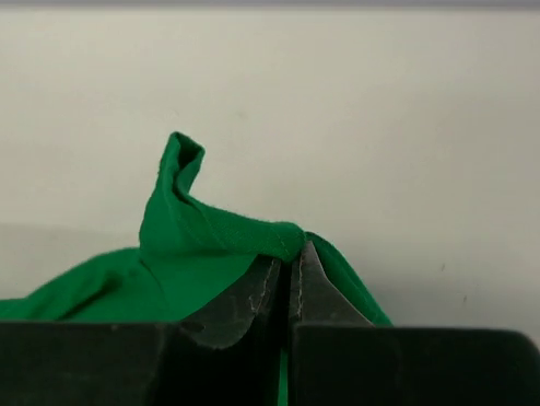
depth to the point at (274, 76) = 20.0 inches
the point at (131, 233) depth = 19.6 inches
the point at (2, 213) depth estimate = 21.5 inches
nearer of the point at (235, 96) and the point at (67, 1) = The point at (235, 96)
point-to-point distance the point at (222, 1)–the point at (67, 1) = 8.8 inches
